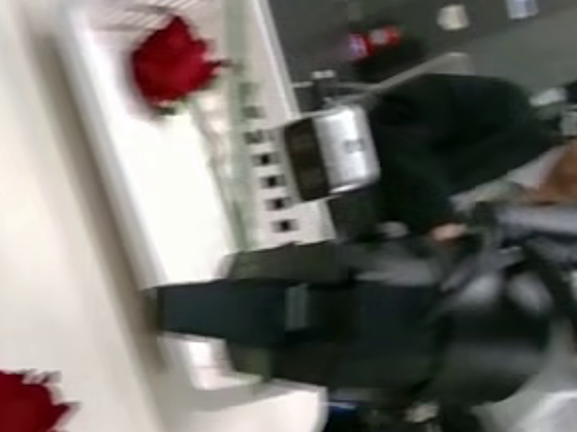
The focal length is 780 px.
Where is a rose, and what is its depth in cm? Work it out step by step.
Position in the image: (174, 60)
Edge pixels: (138, 91), (204, 40)
Size in pixels = sqrt((204 - 138)**2 + (91 - 40)**2) = 83 px
Physical size ~ 7.6 cm
Depth = focal length * physical size / size in pixels = 780 * 7.6 / 83 = 71.4 cm
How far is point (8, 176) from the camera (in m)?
0.548
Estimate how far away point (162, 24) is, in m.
0.700
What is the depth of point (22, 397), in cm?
42.7
